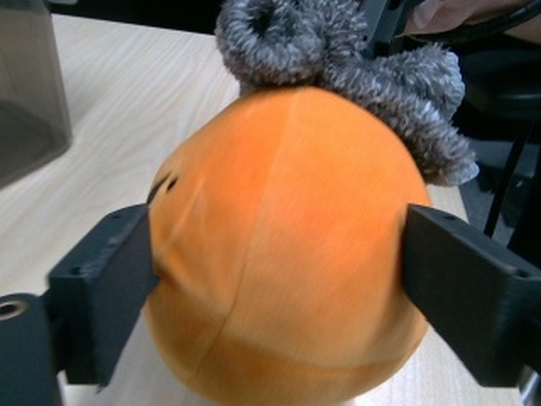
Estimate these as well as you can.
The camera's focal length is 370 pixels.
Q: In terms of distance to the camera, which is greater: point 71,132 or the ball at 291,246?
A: point 71,132
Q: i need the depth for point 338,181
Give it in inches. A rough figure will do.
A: approximately 4 in
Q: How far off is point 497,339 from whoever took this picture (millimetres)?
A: approximately 72 mm
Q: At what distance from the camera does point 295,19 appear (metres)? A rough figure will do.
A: approximately 0.12 m
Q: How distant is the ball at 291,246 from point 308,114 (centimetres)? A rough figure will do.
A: approximately 5 cm
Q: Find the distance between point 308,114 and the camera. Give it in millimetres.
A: approximately 112 mm
